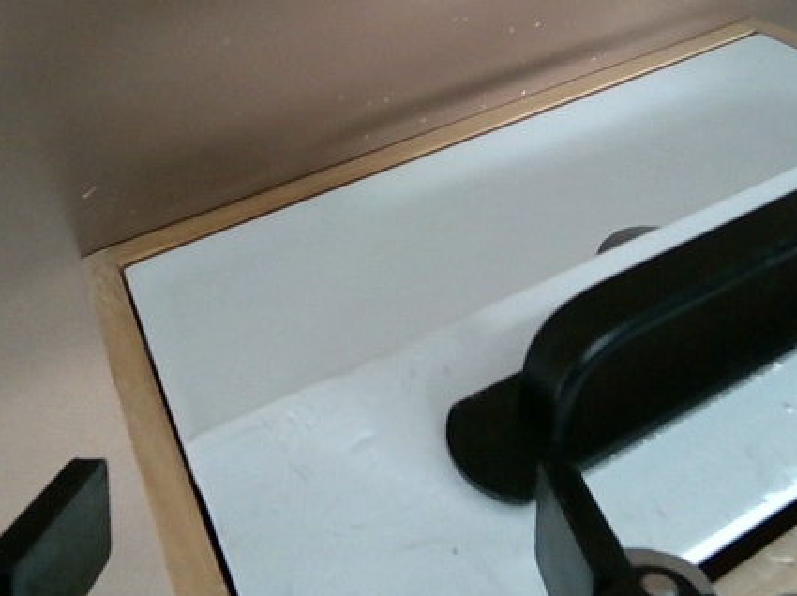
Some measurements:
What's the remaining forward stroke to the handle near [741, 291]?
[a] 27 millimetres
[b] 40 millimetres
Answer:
[b] 40 millimetres
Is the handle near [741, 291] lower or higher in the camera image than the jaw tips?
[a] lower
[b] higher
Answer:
[b] higher
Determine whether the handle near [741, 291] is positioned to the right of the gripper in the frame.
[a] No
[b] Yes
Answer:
[b] Yes
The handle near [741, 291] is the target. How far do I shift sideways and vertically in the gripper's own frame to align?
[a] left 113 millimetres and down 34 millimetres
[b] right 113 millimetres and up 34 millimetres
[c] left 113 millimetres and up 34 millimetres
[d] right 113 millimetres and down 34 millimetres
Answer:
[b] right 113 millimetres and up 34 millimetres
